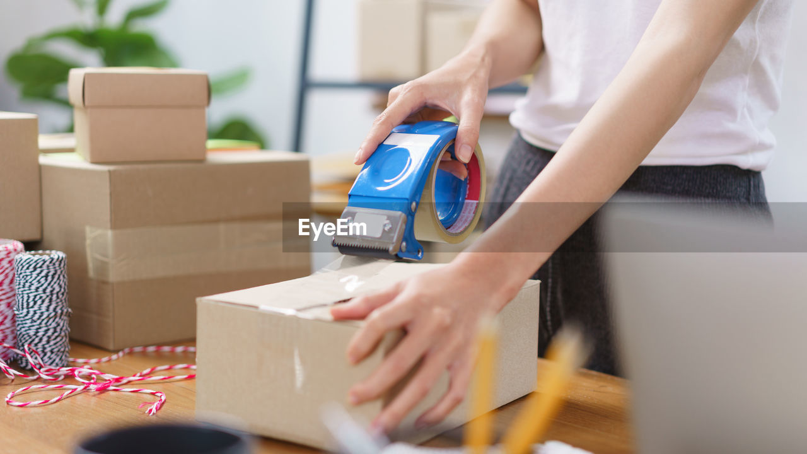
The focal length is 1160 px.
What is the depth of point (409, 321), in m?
0.812
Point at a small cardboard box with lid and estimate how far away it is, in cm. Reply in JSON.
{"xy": [139, 113], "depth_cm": 125.7}
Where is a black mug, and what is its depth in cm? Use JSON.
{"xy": [168, 440], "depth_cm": 67.6}
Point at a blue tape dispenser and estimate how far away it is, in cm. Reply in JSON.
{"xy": [412, 195], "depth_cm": 92.3}
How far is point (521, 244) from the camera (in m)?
0.877
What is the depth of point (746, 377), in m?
0.664
